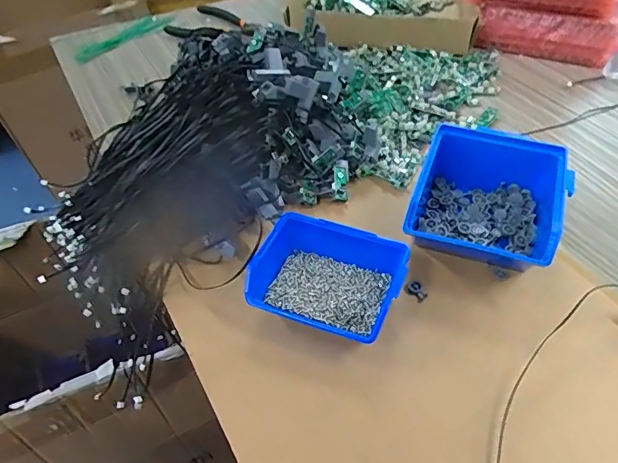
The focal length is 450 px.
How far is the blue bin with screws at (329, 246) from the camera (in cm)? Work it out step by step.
Opposite edges: (256, 252), (396, 297)
Actual span ≈ 11.6 cm
Span in pixels = √((396 − 256)² + (297 − 252)²) = 147 px
Distance = focal length × actual span ÷ span in pixels = 450 × 11.6 ÷ 147 = 35.5 cm
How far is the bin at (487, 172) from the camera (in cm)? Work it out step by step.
Opposite edges: (415, 182), (564, 219)
Actual span ≈ 13.3 cm
Span in pixels = √((564 − 415)² + (219 − 182)²) = 154 px
Distance = focal length × actual span ÷ span in pixels = 450 × 13.3 ÷ 154 = 38.9 cm
